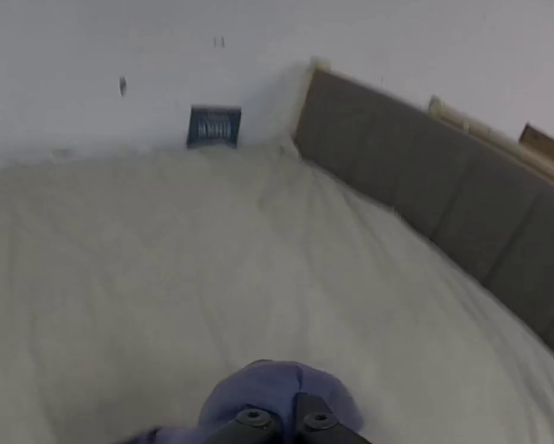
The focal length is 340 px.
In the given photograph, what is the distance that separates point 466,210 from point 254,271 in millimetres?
446

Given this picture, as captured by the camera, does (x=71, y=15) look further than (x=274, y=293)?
Yes

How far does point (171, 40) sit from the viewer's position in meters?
0.873

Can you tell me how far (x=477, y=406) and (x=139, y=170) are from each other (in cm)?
85.4

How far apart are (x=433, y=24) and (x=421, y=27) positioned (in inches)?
3.61

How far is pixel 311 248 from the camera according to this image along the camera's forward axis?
65.2 centimetres

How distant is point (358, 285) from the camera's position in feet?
1.923

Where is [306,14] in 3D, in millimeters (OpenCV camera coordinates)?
(92, -709, 1027)

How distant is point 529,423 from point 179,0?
123.4 cm

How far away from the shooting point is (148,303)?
450 mm

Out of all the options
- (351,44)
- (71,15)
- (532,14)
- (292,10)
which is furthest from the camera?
(532,14)

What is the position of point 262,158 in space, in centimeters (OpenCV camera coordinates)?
(-4.5, -19.2, 101.2)

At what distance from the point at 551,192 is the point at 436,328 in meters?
0.330

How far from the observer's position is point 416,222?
0.733 m

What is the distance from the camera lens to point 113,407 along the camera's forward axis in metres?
0.310

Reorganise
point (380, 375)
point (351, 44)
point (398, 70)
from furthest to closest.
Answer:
point (398, 70) → point (351, 44) → point (380, 375)

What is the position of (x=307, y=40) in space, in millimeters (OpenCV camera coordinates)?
(98, -637, 1090)

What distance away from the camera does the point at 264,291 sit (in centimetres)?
52.5

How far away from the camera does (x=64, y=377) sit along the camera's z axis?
31.7 cm

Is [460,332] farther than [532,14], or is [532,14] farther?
[532,14]

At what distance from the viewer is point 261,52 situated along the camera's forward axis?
1.037 metres

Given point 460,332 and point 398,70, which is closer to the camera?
point 460,332

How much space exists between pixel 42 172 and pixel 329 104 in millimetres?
799
